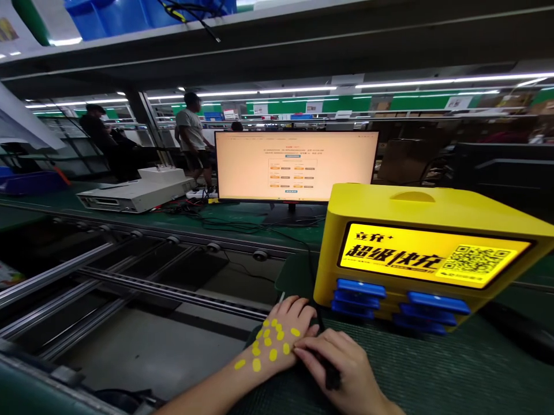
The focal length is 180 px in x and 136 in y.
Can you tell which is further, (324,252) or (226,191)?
(226,191)

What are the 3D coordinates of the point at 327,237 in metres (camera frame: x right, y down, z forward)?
(0.073, 0.058, 0.263)

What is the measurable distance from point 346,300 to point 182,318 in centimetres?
111.3

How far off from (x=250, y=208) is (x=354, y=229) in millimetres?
633

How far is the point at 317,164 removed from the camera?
24.31 inches

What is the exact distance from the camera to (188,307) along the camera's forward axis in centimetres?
97.5

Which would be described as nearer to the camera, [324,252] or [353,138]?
[324,252]

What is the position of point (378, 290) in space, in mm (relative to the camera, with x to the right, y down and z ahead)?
(154, 166, 269)

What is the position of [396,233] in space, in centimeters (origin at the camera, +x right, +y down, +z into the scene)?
(14.4, 4.1, 21.5)

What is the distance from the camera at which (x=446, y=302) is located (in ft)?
0.796

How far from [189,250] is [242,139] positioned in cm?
110.0

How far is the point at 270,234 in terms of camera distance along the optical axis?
1.968 feet

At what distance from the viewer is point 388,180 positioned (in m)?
2.017

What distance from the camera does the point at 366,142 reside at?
1.890 feet

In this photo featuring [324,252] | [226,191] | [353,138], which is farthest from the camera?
[226,191]

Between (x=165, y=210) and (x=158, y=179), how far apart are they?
0.249 meters

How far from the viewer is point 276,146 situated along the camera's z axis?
0.619 m

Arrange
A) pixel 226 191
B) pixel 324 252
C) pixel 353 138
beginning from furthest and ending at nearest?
pixel 226 191 → pixel 353 138 → pixel 324 252

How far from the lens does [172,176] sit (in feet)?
3.060

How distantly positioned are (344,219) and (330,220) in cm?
2.1

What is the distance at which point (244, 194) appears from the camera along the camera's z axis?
26.69 inches

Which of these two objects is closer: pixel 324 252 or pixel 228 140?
pixel 324 252

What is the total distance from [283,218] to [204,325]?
3.022ft
